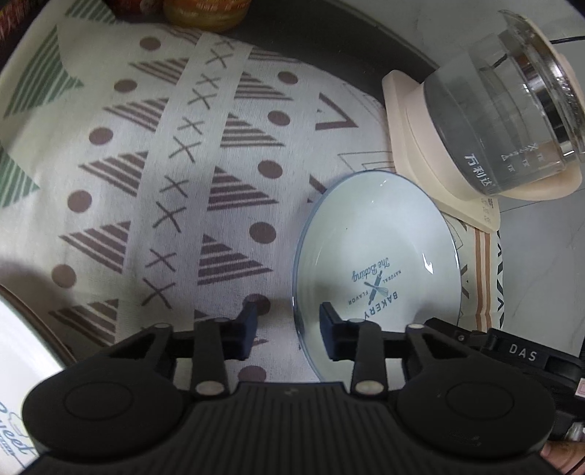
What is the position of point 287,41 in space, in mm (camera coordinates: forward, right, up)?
(211, -2, 196)

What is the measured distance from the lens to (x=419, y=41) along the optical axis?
0.805 ft

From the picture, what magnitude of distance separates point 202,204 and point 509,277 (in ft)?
3.328

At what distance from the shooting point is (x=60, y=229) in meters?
0.120

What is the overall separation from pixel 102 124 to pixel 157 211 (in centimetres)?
7.8

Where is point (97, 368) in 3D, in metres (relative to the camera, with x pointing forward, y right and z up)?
(0.056, -0.055, -0.035)

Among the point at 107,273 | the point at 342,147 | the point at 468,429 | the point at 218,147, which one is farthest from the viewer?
the point at 342,147

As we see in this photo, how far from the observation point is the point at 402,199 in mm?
206

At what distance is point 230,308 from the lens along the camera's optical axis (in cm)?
15.9

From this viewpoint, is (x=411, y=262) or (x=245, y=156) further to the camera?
(x=411, y=262)

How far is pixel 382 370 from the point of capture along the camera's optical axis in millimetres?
67

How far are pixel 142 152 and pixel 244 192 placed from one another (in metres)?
0.074

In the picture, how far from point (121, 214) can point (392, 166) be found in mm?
231

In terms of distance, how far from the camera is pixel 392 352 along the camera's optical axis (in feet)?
0.311

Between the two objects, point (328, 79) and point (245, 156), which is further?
point (328, 79)

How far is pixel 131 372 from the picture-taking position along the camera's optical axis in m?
0.059

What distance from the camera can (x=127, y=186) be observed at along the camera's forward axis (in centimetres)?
14.2

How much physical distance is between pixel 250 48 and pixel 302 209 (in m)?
0.154

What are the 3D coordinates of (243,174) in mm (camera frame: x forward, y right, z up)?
(178, -31, 47)

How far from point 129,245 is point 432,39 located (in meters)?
0.392

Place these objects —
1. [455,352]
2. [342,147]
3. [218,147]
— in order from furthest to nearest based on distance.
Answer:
1. [342,147]
2. [218,147]
3. [455,352]

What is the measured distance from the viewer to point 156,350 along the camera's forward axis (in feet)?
0.248
